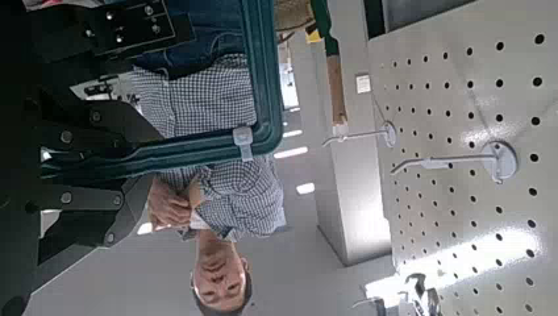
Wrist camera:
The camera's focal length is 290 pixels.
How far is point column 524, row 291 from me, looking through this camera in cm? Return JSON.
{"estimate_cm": 25.8}

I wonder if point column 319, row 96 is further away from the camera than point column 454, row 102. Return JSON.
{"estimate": true}

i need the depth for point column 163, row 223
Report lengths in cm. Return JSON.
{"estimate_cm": 66.1}

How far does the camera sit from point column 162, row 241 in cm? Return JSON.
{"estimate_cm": 327.4}

